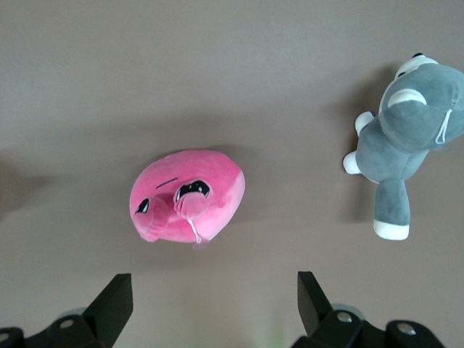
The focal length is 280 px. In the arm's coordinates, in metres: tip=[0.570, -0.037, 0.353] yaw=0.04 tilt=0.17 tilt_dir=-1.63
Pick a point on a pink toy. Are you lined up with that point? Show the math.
Pink toy: pixel (185, 196)
Spot straight below the gripper: (227, 162)
Error right in the picture ≈ -0.048 m
Error up in the picture ≈ -0.014 m
Picture right, in the arm's axes = (cos(yaw), sin(yaw)) = (cos(0.04), sin(0.04)) = (0.999, 0.040)
Picture up, in the arm's axes = (-sin(yaw), cos(yaw)) = (-0.040, 0.999)
Move = error right × picture right + error up × picture up = -0.048 × (0.999, 0.040) + (-0.014) × (-0.040, 0.999) = (-0.047, -0.016) m
New position = tip + move = (0.570, -0.037) + (-0.047, -0.016) = (0.523, -0.053) m
Length of the move = √((-0.047)² + (-0.016)²) = 0.050 m
Lined up (within 0.02 m)? 0.050 ≥ 0.02, so no
